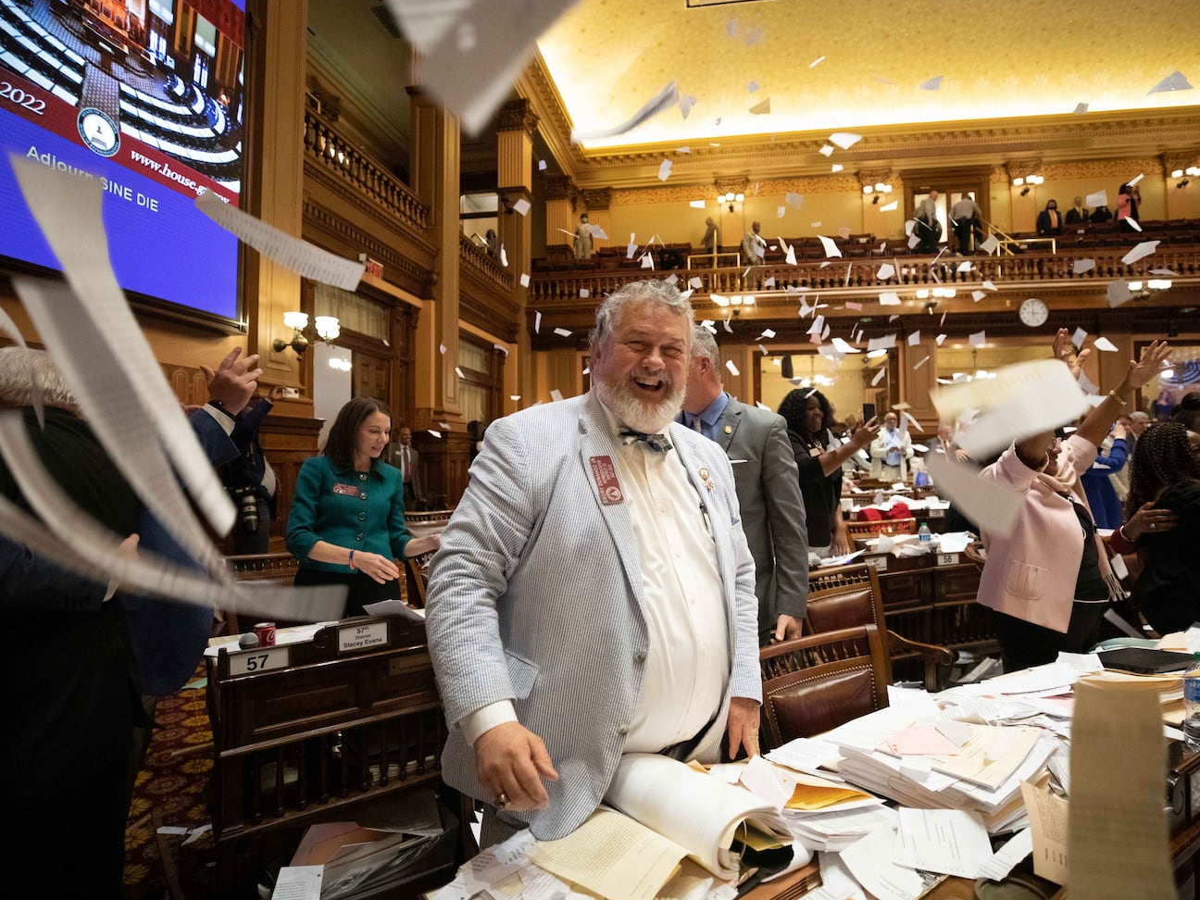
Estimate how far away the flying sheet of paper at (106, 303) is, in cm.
25.7
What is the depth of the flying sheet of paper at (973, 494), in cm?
55.9
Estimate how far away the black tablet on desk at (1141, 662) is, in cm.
169.0
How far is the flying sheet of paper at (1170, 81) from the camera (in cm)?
193.9
